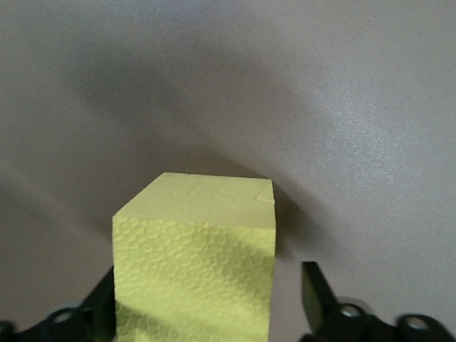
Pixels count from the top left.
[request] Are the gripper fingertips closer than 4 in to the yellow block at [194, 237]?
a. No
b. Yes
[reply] b. Yes
